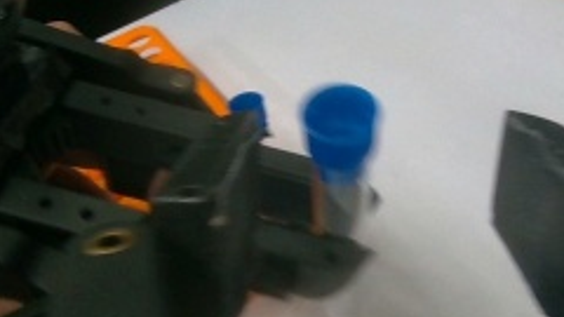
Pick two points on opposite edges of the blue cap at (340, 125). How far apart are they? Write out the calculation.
Actual size ≈ 2.0 cm
Endpoints: (340, 85), (340, 179)
Apparent size = 179 − 85 = 94 px
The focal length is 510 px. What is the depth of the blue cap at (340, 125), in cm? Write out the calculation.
Distance = focal length × actual size ÷ apparent size = 510 × 2.0 ÷ 94 = 10.9 cm
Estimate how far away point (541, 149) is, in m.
0.083
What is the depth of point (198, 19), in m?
0.501
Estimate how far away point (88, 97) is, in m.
0.148
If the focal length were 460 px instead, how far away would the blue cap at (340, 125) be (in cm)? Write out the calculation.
Distance = focal length × actual size ÷ apparent size = 460 × 2.0 ÷ 94 = 9.8 cm
